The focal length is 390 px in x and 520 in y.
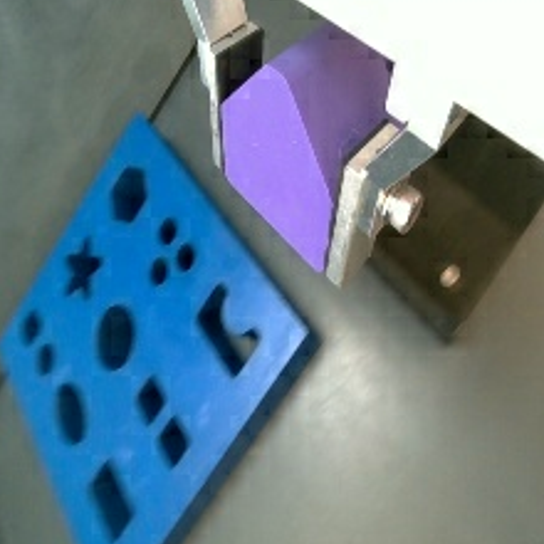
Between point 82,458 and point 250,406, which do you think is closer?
point 250,406

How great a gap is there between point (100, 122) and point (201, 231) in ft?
0.569

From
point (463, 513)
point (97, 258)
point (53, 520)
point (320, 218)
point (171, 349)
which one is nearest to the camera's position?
point (320, 218)

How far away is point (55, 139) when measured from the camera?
389 millimetres

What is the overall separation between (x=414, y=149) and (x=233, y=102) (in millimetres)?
68

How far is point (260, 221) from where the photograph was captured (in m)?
0.353

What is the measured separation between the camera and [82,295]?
0.348m

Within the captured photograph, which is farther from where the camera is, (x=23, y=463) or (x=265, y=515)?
(x=23, y=463)

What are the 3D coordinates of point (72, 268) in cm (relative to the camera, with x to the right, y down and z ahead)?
(-18.9, -0.3, 36.1)

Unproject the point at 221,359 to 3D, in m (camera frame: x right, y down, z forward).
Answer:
(-0.039, 0.050, 0.295)

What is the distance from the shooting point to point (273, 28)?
1.253 ft

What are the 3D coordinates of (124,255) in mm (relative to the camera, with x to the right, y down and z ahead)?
(-130, -11, 338)

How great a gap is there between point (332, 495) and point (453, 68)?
0.274 metres

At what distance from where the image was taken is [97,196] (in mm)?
361

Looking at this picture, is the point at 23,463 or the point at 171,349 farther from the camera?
the point at 23,463

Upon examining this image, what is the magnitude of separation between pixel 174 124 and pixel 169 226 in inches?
4.42

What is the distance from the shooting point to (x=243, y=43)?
0.145 metres

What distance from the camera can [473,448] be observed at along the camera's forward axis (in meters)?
0.268

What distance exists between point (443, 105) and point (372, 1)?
28 millimetres

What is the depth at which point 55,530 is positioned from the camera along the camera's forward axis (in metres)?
0.378

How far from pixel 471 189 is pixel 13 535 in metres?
0.502

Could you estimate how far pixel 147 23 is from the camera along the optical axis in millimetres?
385

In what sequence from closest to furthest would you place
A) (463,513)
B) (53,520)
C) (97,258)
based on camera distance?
(463,513), (97,258), (53,520)
